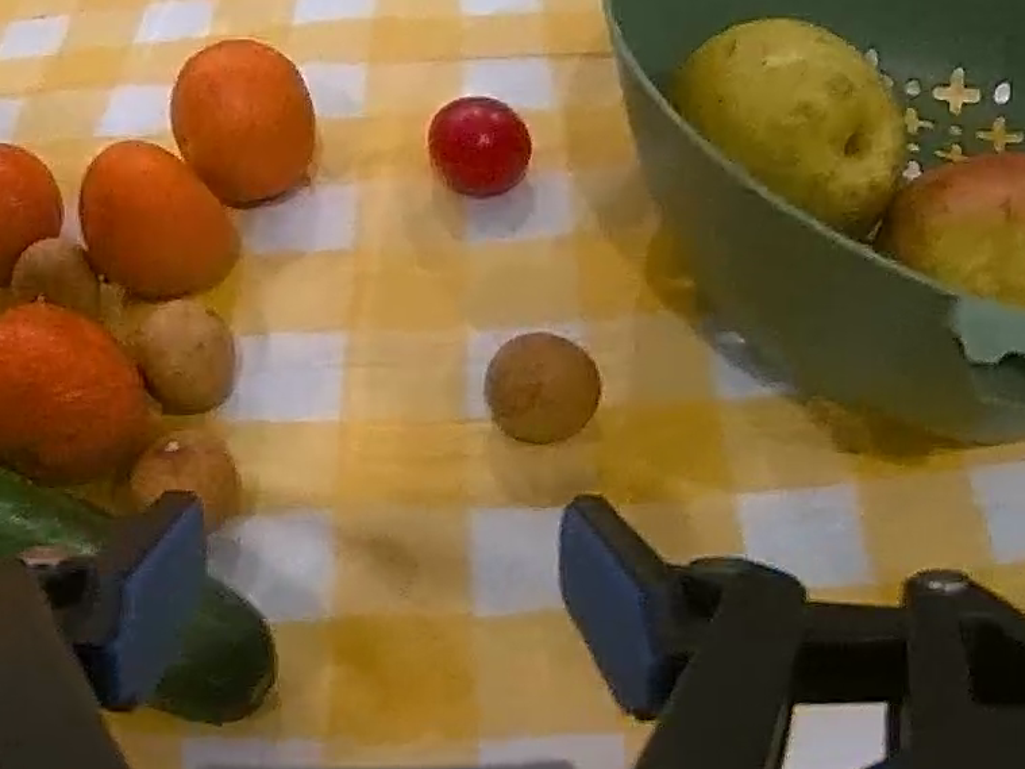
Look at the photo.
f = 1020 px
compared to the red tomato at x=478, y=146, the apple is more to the right in this shot.
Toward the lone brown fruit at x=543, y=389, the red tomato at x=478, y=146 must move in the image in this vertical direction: down.
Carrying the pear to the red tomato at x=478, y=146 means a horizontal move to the left in the frame.
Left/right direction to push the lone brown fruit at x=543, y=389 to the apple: right.
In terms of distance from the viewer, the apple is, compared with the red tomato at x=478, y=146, closer.
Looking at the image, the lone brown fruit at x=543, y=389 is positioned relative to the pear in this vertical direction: down.
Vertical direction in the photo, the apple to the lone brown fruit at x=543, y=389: down.
